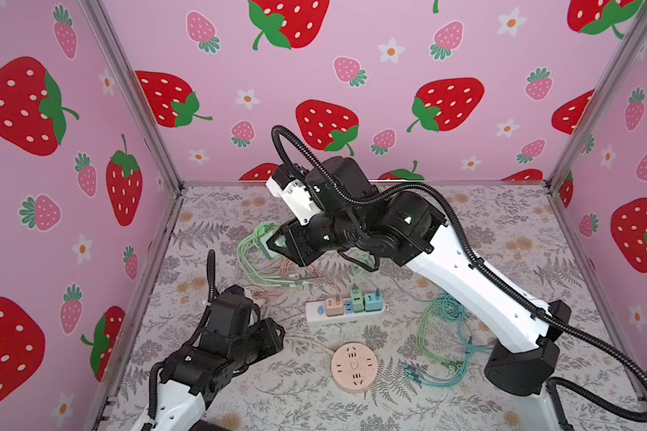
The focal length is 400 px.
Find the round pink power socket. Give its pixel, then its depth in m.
(353, 366), 0.856 m
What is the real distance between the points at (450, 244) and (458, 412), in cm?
51.4
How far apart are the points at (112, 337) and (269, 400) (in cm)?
41.9
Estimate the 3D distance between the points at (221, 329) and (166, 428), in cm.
15.3
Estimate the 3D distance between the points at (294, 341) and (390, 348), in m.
0.224
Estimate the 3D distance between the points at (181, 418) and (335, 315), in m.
0.460
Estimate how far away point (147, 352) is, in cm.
90.2
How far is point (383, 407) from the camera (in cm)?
83.0
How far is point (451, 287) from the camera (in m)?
0.492
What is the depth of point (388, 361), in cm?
89.3
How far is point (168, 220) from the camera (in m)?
1.218
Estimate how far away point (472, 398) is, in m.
0.839
